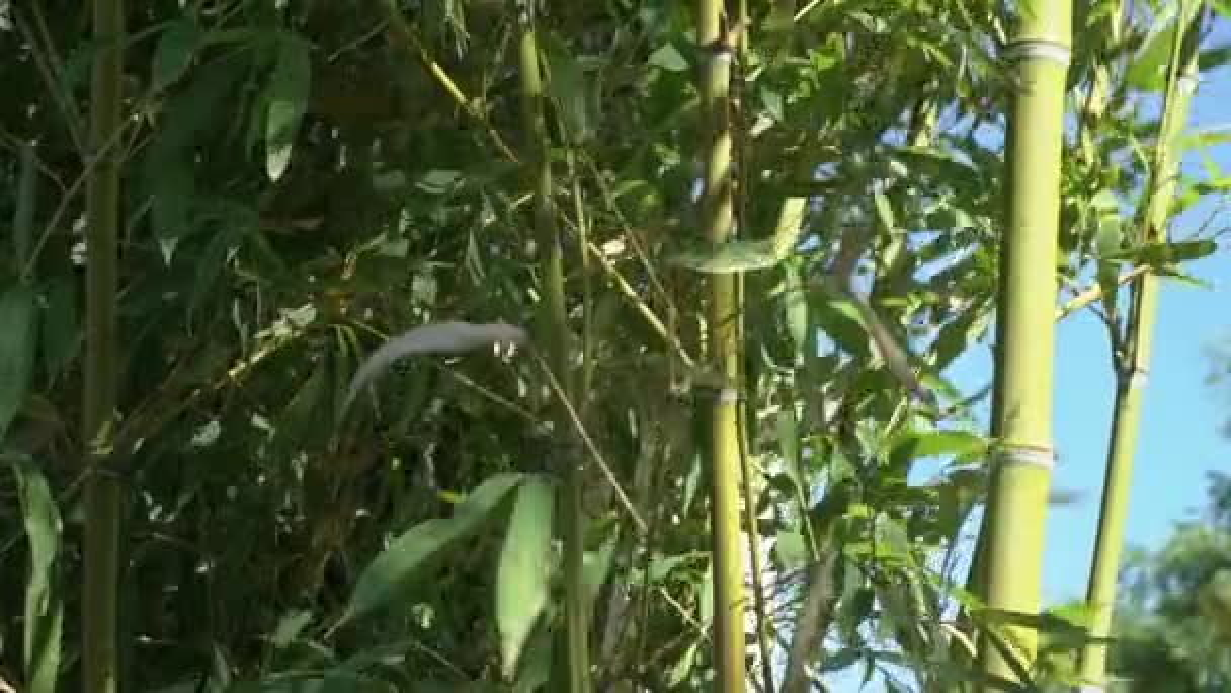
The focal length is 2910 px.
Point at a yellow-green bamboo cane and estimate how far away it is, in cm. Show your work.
Position in the image: (1136, 371)
Edge pixels: (1088, 681), (1179, 31)
Size in the image = √((1179 - 1088)² + (681 - 31)²) = 656 px
True size ≈ 54.2 cm
Depth = focal length × true size / size in the image = 2910 × 54.2 / 656 = 240.4 cm
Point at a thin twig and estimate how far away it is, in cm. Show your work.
Position in the image: (590, 444)
Edge pixels: (533, 351), (644, 531)
Size in the image = √((644 - 533)² + (531 - 351)²) = 211 px
True size ≈ 14.6 cm
Depth = focal length × true size / size in the image = 2910 × 14.6 / 211 = 201.4 cm
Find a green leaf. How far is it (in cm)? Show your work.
Position in the image: (523, 570)
Edge pixels: (507, 677), (537, 479)
Size in the image = √((537 - 507)² + (677 - 479)²) = 200 px
True size ≈ 13.8 cm
Depth = focal length × true size / size in the image = 2910 × 13.8 / 200 = 200.8 cm
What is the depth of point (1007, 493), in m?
2.13
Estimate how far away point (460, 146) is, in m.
2.46
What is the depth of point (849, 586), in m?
2.10
